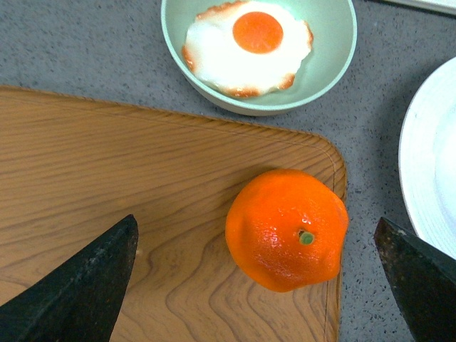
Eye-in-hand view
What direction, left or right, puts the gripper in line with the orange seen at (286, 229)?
right
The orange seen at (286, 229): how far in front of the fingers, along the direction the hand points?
3.9 centimeters
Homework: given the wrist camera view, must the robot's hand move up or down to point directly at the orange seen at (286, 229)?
down
